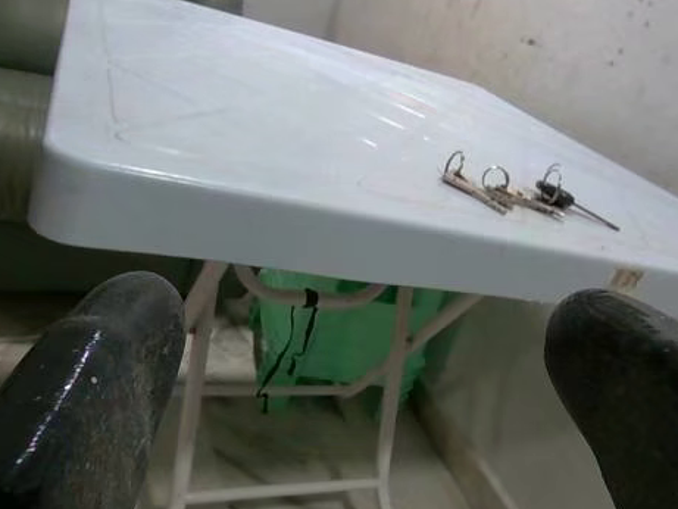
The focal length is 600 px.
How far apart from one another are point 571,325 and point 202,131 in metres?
0.318

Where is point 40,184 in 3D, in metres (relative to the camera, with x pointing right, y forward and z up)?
(-0.142, 0.280, 0.033)

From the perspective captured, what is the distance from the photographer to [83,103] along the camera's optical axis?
347mm

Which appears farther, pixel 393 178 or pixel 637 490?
pixel 393 178

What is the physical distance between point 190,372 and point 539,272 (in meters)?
0.549

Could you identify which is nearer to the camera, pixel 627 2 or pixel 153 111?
pixel 153 111

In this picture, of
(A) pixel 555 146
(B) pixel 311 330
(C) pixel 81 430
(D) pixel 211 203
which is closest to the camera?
(C) pixel 81 430

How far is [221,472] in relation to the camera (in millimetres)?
1006

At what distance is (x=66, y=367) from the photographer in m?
0.067

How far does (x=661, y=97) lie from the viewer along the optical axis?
94.6 cm

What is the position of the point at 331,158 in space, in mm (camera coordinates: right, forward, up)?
(-4, 415, 67)

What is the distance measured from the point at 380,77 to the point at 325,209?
567 millimetres

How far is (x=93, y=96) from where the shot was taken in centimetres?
36.5

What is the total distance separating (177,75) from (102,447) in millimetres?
463

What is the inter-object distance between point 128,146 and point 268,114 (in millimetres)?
177

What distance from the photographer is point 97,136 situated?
12.14 inches

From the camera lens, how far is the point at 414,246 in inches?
13.86

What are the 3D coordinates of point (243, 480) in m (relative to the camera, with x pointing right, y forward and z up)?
(-0.161, 1.009, -0.384)

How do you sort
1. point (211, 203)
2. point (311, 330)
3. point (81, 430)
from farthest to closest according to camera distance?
point (311, 330), point (211, 203), point (81, 430)

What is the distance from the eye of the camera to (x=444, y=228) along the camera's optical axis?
14.12 inches

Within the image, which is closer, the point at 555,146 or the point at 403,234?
the point at 403,234

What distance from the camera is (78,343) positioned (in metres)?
0.071

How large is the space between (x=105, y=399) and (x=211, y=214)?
23.6cm
